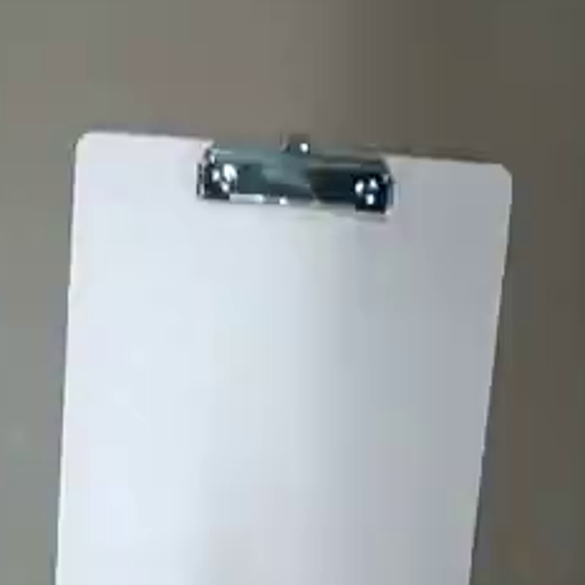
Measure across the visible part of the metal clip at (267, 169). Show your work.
True span: about 9.6 cm
Opposite edges: (201, 163), (391, 181)
Apparent span = sqrt((391 - 201)^2 + (181 - 163)^2) = 191 px
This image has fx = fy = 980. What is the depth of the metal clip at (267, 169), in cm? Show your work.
Distance = focal length * true span / apparent span = 980 * 9.6 / 191 = 49.3 cm
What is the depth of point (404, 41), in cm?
48.9
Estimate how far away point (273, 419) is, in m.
0.515
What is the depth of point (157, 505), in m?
0.520
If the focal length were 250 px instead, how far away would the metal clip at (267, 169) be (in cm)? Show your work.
Distance = focal length * true span / apparent span = 250 * 9.6 / 191 = 12.6 cm
